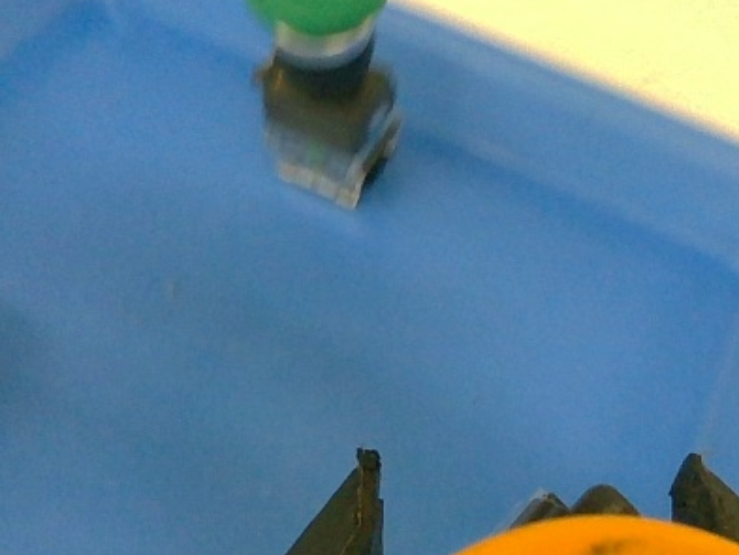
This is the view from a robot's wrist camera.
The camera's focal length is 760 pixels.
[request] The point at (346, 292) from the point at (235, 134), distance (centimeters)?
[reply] 7.5
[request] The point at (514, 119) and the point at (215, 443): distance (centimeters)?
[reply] 14.2
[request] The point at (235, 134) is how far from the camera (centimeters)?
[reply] 27.3
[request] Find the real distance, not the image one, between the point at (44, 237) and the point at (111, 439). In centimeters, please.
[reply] 7.5
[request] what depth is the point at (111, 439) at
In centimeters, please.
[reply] 21.6
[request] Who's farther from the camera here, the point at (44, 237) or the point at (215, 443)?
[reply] point at (44, 237)
